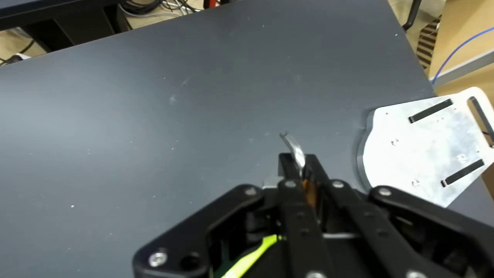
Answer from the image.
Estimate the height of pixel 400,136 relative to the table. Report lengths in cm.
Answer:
Roughly 2.1 cm
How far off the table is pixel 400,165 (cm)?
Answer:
Roughly 2.1 cm
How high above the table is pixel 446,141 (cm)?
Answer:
Roughly 2.2 cm
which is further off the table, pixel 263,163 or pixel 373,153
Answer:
Pixel 373,153
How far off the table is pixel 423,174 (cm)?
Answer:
Roughly 2.1 cm
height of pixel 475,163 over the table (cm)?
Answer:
Roughly 2.1 cm
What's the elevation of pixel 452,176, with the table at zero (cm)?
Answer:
Roughly 2.2 cm
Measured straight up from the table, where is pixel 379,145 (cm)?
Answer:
Roughly 2.0 cm
